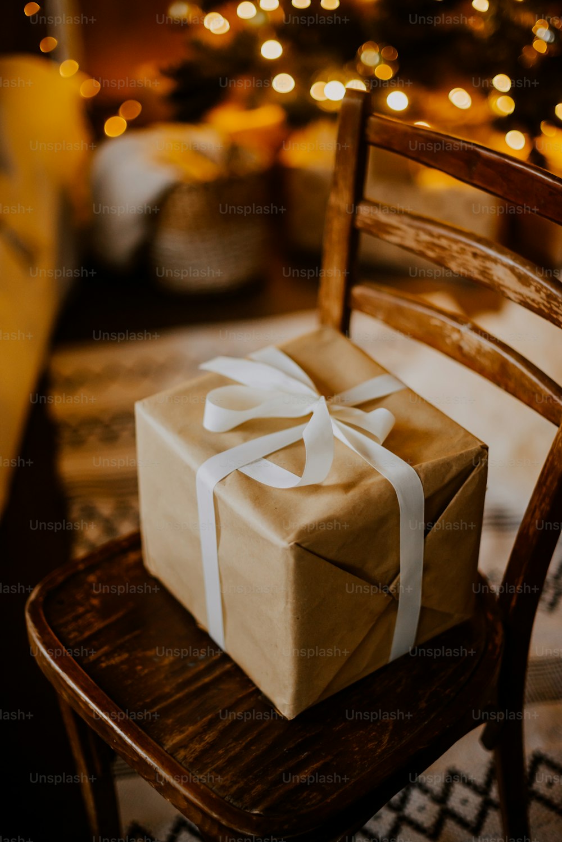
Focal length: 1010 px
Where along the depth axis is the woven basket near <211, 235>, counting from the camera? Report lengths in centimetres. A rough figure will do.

217 cm

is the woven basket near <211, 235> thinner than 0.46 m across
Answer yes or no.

yes

